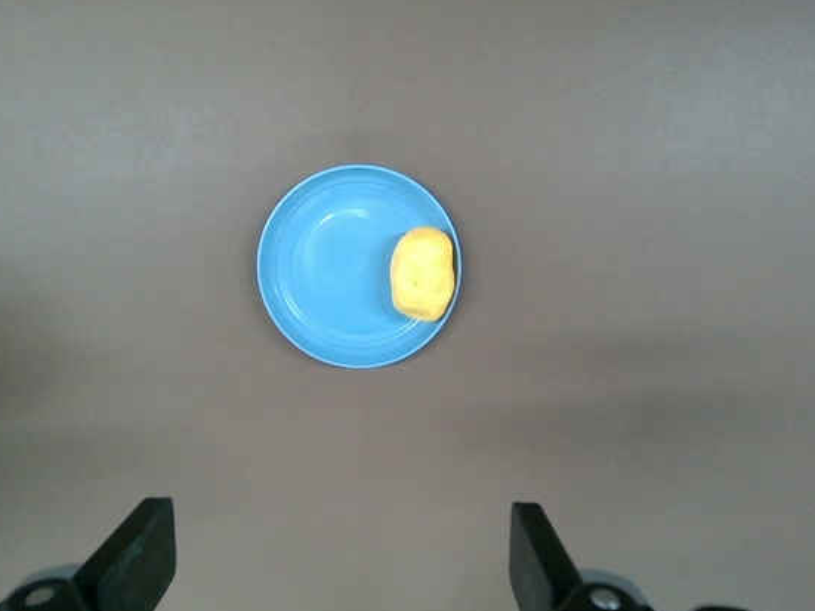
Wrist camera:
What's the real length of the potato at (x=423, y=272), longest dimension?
I'd say 9.0 cm.
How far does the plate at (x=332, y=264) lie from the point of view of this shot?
Looks like 57.9 cm.
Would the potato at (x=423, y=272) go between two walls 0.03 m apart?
no
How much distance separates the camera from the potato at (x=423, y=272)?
Maybe 53.2 cm.
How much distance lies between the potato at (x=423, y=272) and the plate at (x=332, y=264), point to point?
Estimated: 10.2 cm.
